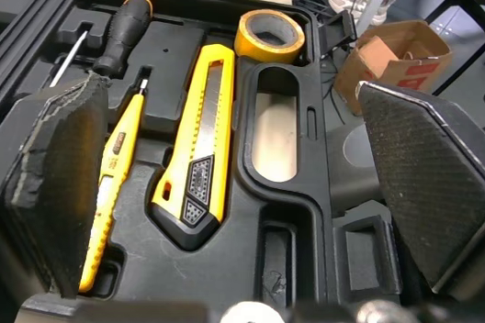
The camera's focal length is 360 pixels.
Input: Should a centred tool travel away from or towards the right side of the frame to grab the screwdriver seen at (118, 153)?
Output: away from
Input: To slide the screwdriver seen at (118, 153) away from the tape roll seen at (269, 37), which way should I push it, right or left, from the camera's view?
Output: left
